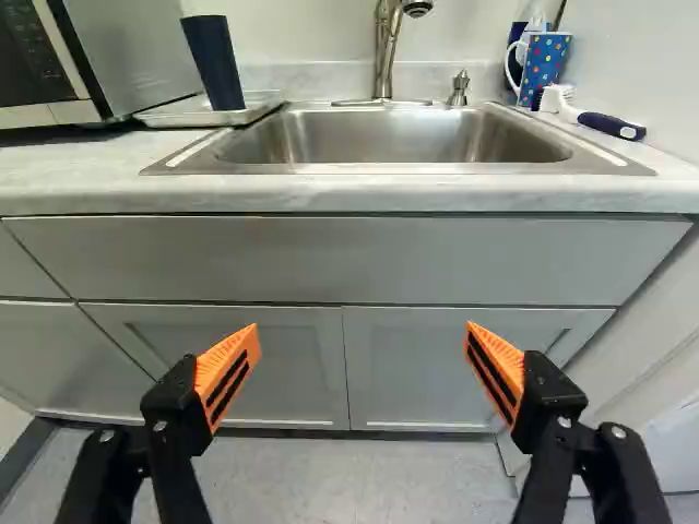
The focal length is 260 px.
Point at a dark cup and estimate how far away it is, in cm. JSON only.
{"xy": [208, 33], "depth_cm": 42.2}
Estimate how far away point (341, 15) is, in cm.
65.1
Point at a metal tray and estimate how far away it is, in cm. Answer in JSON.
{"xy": [192, 111], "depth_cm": 51.2}
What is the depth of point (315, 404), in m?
0.723
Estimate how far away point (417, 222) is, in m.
0.318
